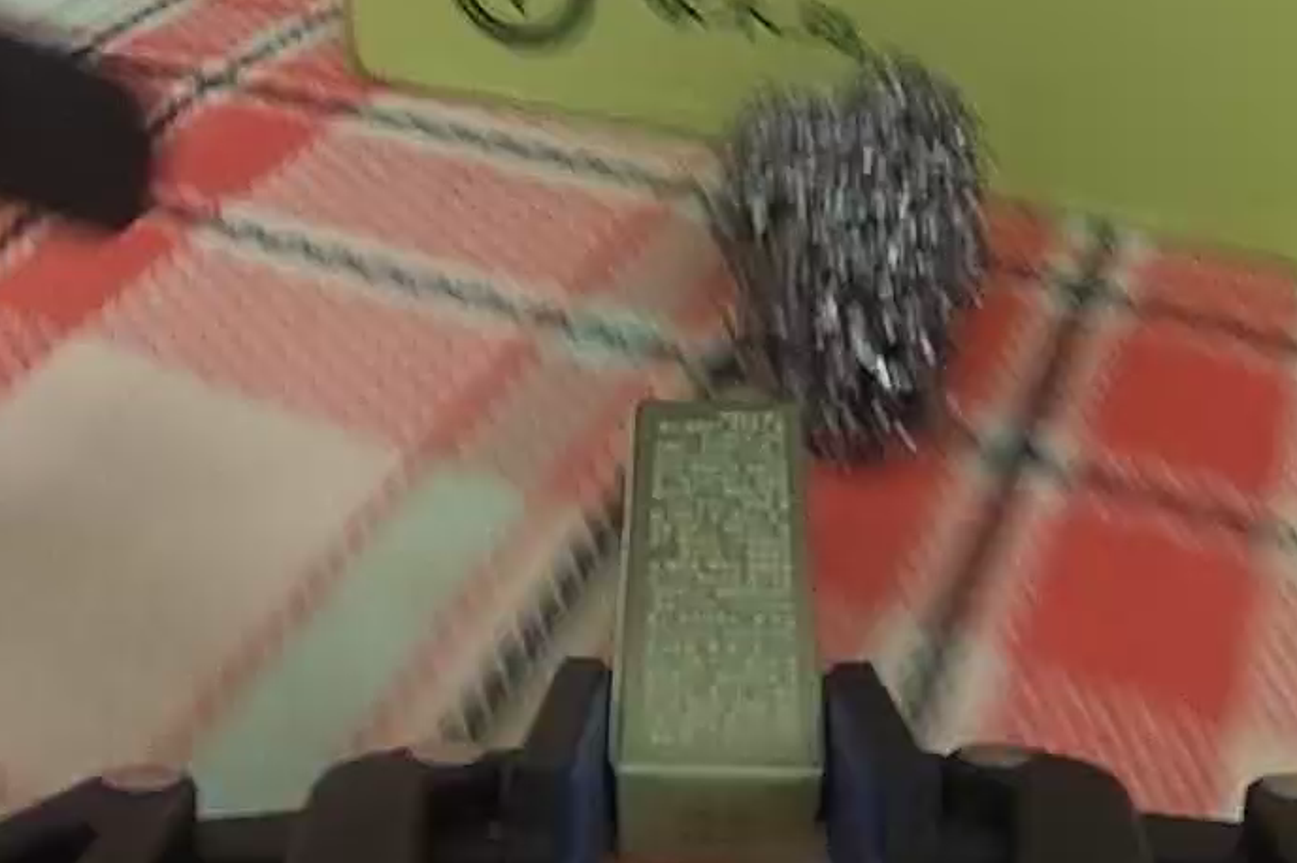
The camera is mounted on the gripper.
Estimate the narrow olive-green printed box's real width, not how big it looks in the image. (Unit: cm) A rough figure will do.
2 centimetres
